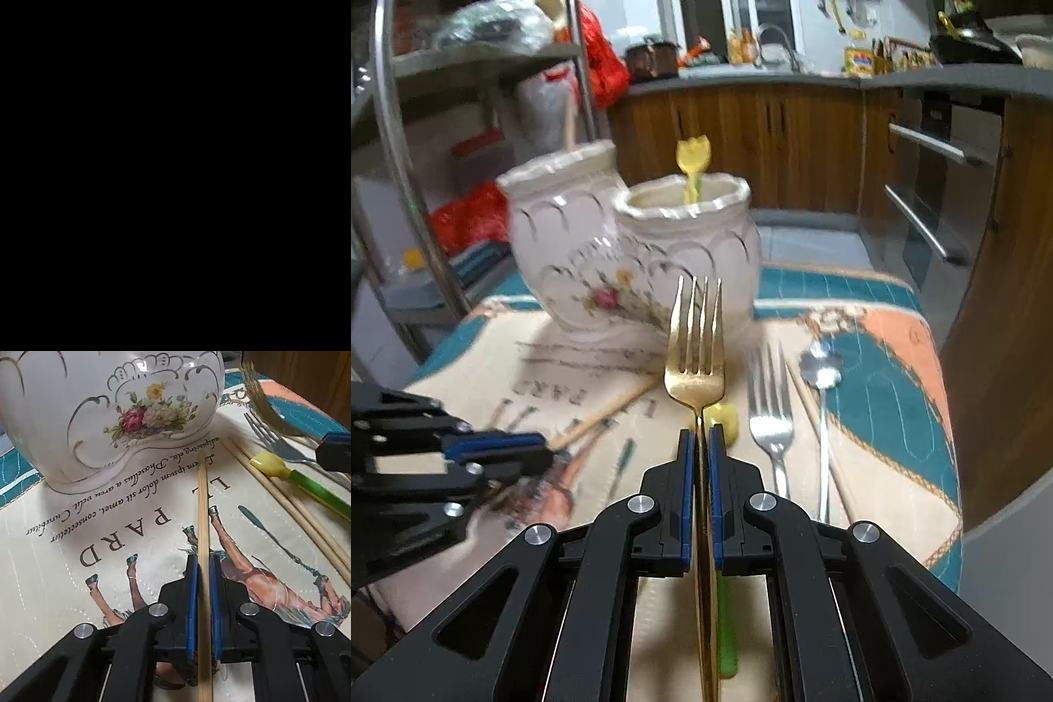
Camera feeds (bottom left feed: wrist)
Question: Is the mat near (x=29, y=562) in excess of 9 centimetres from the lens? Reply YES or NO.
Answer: YES.

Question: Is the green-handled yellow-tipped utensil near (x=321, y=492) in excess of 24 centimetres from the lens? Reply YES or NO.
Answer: NO.

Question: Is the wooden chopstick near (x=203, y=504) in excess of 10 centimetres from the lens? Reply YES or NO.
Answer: YES.

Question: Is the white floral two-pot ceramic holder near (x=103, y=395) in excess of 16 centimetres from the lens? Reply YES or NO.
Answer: NO.

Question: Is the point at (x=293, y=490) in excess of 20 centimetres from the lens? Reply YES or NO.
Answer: NO.

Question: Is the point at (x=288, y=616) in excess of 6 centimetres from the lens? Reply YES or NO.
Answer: YES.

